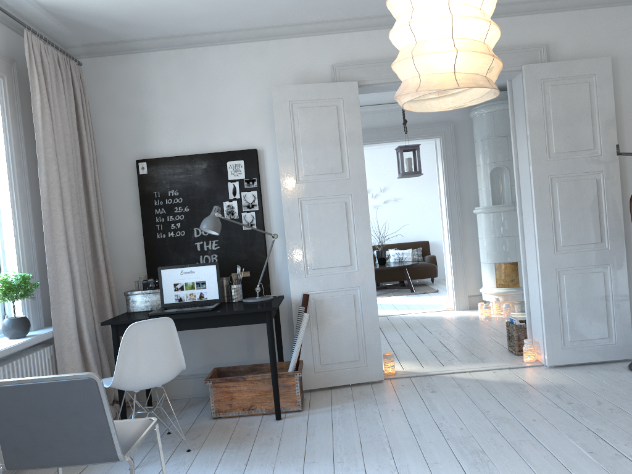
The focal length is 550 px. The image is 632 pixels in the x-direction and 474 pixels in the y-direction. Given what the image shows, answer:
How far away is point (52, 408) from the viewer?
198 centimetres

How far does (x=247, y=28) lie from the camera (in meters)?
4.18

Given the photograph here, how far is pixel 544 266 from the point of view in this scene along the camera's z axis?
4.22 m

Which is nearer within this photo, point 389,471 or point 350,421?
point 389,471

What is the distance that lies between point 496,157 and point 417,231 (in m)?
4.62

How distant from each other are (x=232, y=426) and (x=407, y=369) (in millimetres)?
1659

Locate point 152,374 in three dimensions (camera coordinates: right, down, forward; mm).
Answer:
(-928, 727, 3110)

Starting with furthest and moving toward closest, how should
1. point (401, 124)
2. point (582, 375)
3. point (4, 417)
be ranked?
1. point (401, 124)
2. point (582, 375)
3. point (4, 417)

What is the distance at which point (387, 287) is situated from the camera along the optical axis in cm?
999

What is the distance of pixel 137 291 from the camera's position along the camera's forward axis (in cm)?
400

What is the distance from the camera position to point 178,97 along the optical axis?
170 inches

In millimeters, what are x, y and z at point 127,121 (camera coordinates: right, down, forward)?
(-1489, -993, 4320)

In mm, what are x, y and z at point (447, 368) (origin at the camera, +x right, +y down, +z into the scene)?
(1078, 991, 4478)

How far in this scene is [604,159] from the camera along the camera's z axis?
4.19m

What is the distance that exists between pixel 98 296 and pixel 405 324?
3770 mm

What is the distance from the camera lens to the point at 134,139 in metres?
4.32

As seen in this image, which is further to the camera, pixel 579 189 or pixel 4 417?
pixel 579 189

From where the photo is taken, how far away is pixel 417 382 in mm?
4206

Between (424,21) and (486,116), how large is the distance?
5602 millimetres

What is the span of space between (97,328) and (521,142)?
3.53m

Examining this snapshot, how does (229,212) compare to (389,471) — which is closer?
(389,471)

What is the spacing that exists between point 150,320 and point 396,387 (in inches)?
78.1

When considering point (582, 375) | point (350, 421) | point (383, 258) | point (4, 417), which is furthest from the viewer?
point (383, 258)
